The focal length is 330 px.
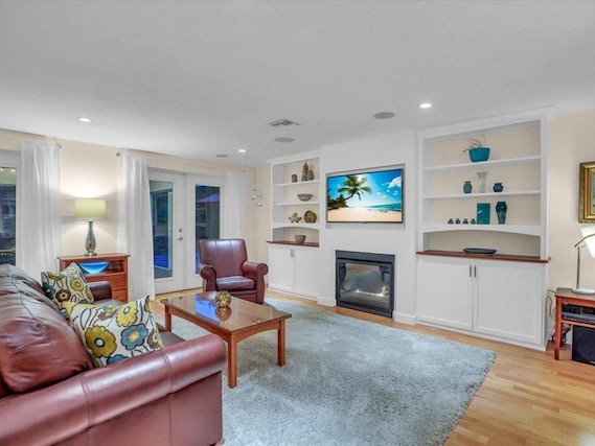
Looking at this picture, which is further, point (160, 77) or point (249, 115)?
point (249, 115)

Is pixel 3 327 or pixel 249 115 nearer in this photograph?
pixel 3 327

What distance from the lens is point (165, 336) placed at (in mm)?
2281

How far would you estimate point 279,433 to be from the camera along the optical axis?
75.1 inches

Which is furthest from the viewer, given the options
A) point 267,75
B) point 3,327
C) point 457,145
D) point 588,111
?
point 457,145

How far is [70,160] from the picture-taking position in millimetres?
4420

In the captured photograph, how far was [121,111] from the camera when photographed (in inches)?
127

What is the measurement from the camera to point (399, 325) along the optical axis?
387 centimetres

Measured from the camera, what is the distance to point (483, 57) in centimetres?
215

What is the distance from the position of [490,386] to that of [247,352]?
1992mm

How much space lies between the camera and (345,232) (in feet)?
15.2

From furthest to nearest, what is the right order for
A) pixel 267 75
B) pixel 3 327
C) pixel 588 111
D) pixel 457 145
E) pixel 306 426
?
1. pixel 457 145
2. pixel 588 111
3. pixel 267 75
4. pixel 306 426
5. pixel 3 327

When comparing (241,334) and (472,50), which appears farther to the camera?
(241,334)

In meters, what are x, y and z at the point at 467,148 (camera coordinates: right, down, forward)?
(1.99, -0.87, 3.83)

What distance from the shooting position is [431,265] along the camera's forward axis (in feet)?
12.5

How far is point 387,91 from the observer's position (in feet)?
8.91

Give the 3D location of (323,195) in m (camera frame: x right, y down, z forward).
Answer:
(0.39, -0.40, 4.88)

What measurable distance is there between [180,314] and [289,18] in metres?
2.47

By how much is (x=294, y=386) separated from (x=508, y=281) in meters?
2.39

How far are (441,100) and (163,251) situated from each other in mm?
4692

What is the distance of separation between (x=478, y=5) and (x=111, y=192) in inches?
191

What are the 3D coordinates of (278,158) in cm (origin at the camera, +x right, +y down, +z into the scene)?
(-32, -111, 565)

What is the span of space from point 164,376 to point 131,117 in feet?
9.32
